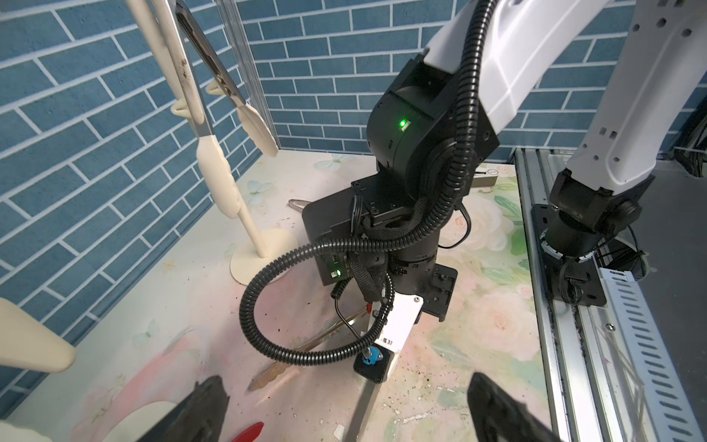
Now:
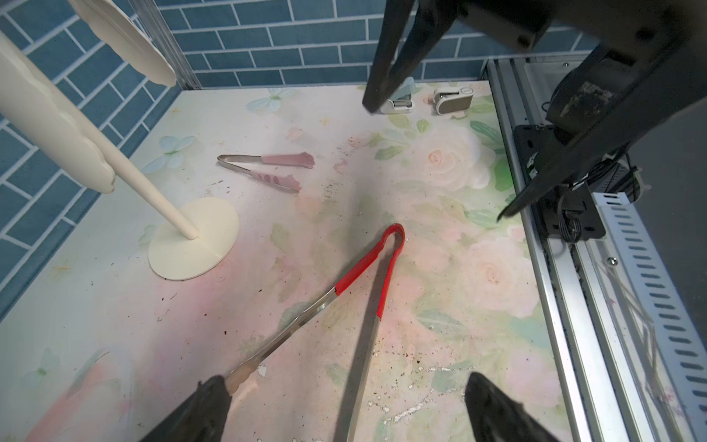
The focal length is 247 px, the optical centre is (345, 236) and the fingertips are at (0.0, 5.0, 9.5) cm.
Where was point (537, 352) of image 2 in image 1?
[532, 391]
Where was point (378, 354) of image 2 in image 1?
[396, 368]
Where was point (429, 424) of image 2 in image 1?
[431, 431]
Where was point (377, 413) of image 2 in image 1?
[389, 413]
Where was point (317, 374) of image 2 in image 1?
[345, 374]
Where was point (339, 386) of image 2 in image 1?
[360, 386]
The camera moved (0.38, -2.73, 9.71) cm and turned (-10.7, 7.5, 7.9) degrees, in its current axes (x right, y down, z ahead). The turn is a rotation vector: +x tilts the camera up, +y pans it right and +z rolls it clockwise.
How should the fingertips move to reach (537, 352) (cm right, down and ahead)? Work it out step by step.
In image 1: (532, 391)
Lens distortion: small
Corrected for the turn = (532, 391) rotated by (10.7, -7.5, -7.9) degrees = (487, 303)
Parallax in x = 487 - 537 = -50 px
Pixels from centre = 487 - 345 = 142 px
Depth = (focal length * move right - pixels from centre * move ahead) / parallax = (247 * 0.38 - 142 * 9.71) / (-50) = (93.86 - 1378.82) / (-50) = -1284.96 / (-50) = 25.7 cm
Right of the camera ~ 20.0 cm
Down from the camera ~ 11.3 cm
From the fingertips = (right, down, depth) - fingertips = (20.0, 11.3, 25.7) - (0.0, 5.0, 9.5) = (20.0, 6.3, 16.2) cm
Between the fingers? no
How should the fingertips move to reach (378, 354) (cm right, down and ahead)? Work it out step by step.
In image 1: (396, 368)
Lens distortion: small
Corrected for the turn = (396, 368) rotated by (10.7, -7.5, -7.9) degrees = (373, 306)
Parallax in y = 306 - 354 = -48 px
Pixels from centre = 306 - 236 = 70 px
Depth = (focal length * move down - pixels from centre * move ahead) / parallax = (247 * (-2.73) - 70 * 9.71) / (-48) = (-674.31 - 679.7) / (-48) = -1354.01 / (-48) = 28.2 cm
Right of the camera ~ 3.8 cm
Down from the camera ~ 12.6 cm
From the fingertips = (right, down, depth) - fingertips = (3.8, 12.6, 28.2) - (0.0, 5.0, 9.5) = (3.8, 7.6, 18.7) cm
Between the fingers? no
